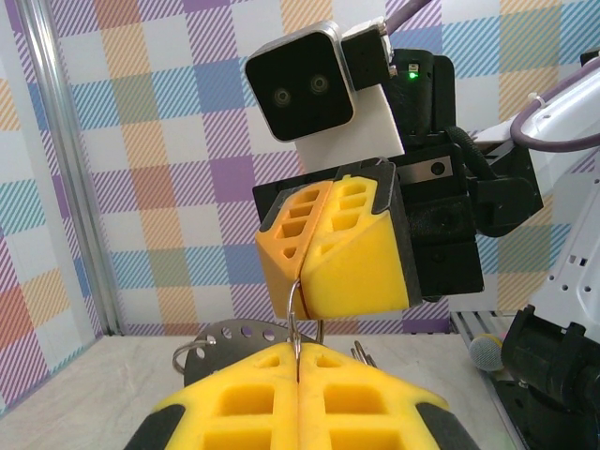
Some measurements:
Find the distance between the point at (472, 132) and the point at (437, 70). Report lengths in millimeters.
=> ~453mm
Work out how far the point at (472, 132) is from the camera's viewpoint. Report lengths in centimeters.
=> 63.2cm or so.
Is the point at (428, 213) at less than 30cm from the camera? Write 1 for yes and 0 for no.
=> 1
